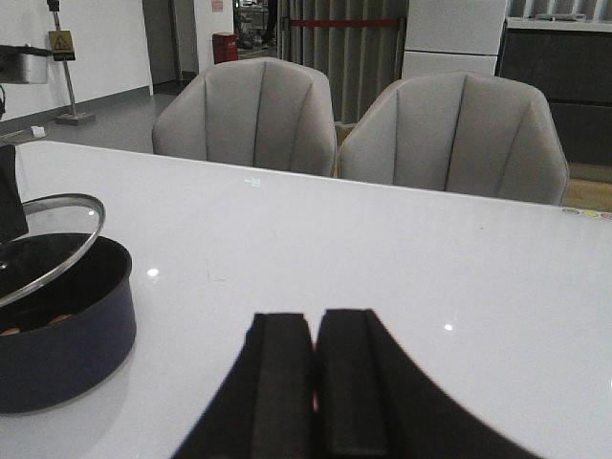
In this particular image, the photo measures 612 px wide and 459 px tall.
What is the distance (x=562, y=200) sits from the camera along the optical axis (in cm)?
92.3

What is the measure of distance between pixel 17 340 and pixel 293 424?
0.35 meters

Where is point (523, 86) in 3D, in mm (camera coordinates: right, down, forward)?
(483, -289, 1041)

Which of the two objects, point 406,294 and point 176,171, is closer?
point 406,294

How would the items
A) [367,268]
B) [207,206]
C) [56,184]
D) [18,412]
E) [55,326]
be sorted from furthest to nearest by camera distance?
[56,184] > [207,206] > [367,268] > [18,412] > [55,326]

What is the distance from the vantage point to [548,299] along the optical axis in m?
0.55

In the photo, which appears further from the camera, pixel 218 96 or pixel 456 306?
pixel 218 96

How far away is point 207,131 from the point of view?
124.5 centimetres

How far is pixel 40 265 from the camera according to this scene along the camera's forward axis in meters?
0.43

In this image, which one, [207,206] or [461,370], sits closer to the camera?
[461,370]

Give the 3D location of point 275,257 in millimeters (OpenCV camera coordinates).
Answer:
(-37, 52, 629)

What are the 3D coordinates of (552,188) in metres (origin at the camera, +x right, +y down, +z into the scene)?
(0.484, -0.058, 0.923)

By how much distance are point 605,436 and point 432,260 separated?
0.28 m

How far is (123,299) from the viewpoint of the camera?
16.57 inches

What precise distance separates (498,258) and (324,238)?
236 mm

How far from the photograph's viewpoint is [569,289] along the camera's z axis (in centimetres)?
57.0

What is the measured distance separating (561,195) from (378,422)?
971mm

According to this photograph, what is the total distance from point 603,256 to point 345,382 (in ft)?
2.24

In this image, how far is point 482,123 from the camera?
105.6cm

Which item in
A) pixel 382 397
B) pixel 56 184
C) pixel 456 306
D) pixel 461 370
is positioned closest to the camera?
pixel 382 397

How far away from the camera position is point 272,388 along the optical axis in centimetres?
8.5

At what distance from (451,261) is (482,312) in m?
0.11

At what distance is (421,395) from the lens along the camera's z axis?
80 millimetres
